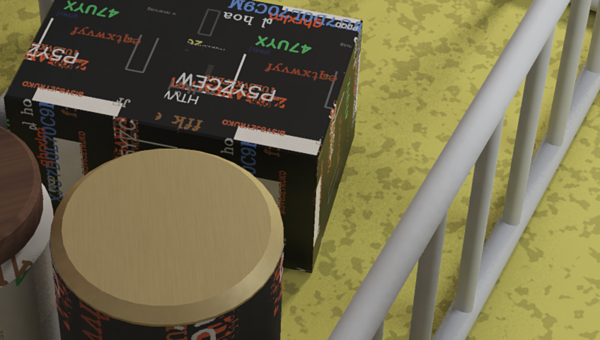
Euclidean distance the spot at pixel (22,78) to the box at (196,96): 6.6 cm
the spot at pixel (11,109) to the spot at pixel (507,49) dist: 19.2 cm
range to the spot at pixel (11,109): 65.0 cm
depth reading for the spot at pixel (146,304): 52.4 cm
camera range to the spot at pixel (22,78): 65.2 cm
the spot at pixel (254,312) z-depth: 54.1 cm
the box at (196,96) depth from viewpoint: 64.8 cm
